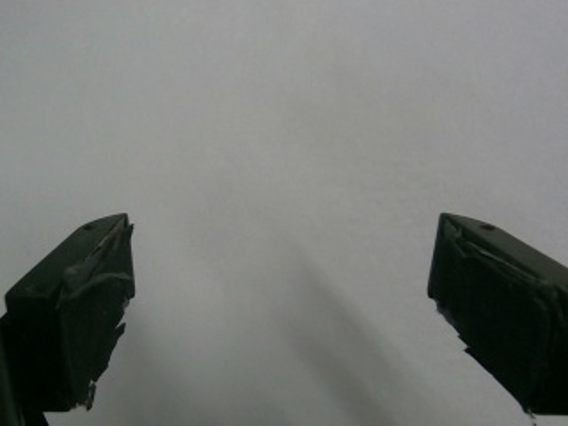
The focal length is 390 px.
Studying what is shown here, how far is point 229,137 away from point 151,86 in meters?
0.052

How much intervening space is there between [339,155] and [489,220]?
0.066 meters

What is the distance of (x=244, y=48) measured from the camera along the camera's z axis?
0.655 ft

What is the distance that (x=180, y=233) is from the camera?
16.3 centimetres

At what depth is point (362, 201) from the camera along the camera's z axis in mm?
169

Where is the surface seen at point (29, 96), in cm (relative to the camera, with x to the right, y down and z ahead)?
(-13.3, -6.1, 18.9)

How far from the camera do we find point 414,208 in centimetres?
16.7

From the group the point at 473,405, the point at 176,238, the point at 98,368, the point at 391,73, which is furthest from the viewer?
the point at 391,73

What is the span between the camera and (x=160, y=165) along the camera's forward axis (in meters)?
0.175

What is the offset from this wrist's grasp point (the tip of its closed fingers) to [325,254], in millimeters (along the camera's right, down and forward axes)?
(18, 11, 47)

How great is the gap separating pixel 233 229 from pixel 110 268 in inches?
3.41

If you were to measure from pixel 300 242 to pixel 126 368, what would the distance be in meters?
0.084

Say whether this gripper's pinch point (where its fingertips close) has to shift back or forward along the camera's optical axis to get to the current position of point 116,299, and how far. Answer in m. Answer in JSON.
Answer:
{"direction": "back", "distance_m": 0.034}

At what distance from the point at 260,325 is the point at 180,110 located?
109mm

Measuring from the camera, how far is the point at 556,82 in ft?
0.624

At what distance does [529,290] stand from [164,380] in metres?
0.123

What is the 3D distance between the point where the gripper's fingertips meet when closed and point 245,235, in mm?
52

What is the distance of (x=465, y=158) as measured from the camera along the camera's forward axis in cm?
17.6

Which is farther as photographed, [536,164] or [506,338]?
[536,164]

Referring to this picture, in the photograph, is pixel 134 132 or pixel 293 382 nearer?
pixel 293 382

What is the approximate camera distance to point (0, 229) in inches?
6.38

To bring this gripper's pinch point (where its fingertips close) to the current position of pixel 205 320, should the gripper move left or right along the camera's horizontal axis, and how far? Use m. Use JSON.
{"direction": "left", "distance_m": 0.029}

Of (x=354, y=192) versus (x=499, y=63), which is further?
(x=499, y=63)

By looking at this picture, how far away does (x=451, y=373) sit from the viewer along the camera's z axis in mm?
143

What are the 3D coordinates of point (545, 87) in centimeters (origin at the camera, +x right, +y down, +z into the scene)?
(12.0, -5.8, 18.9)

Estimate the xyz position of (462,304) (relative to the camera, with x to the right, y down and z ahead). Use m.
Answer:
(0.039, 0.020, 0.088)

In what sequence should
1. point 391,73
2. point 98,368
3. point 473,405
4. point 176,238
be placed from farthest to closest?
point 391,73 → point 176,238 → point 473,405 → point 98,368
